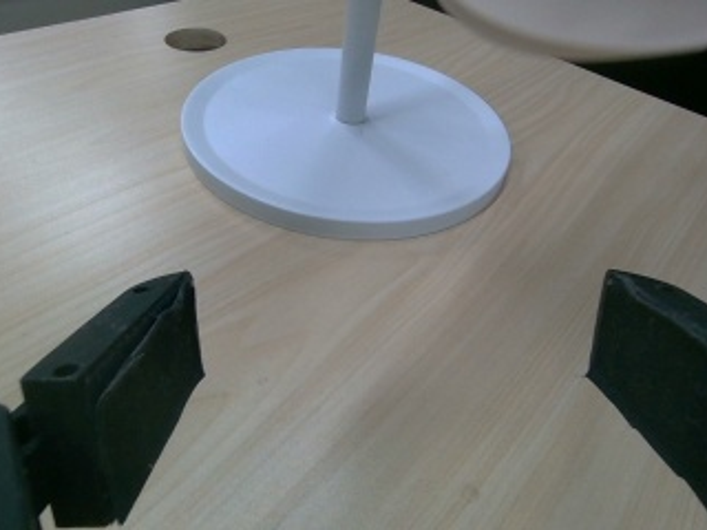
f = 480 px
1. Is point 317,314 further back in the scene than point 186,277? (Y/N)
Y
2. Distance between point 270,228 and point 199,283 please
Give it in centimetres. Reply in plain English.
About 4.8 centimeters apart.
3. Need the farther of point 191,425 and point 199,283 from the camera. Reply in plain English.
Probably point 199,283.
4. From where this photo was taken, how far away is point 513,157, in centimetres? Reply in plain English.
It's roughly 31.4 centimeters from the lens.
